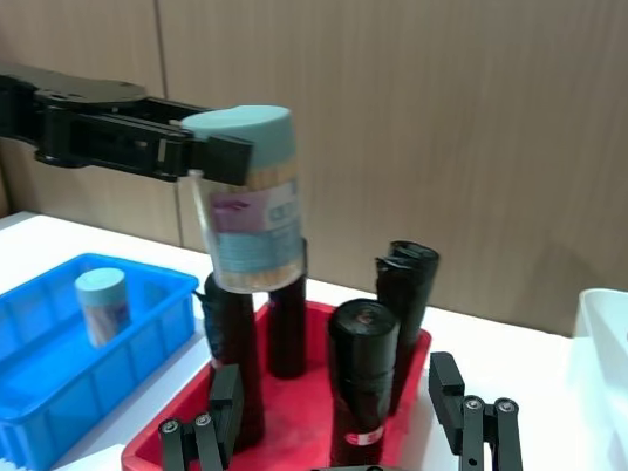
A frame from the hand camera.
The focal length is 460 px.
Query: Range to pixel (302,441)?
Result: That's 42.0cm.
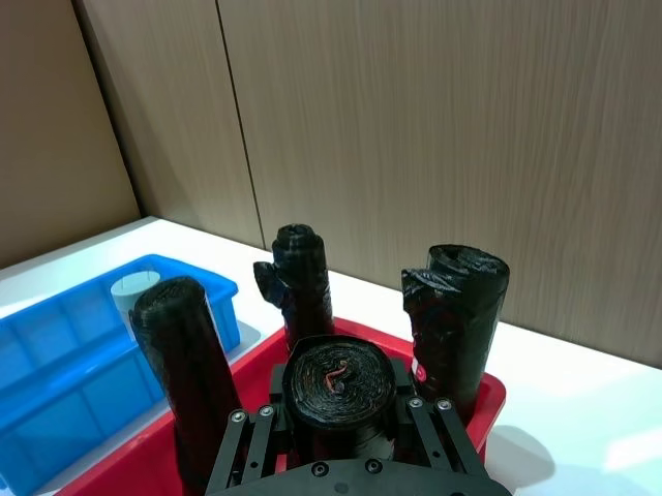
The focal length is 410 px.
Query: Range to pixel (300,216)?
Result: That's 59.0cm.
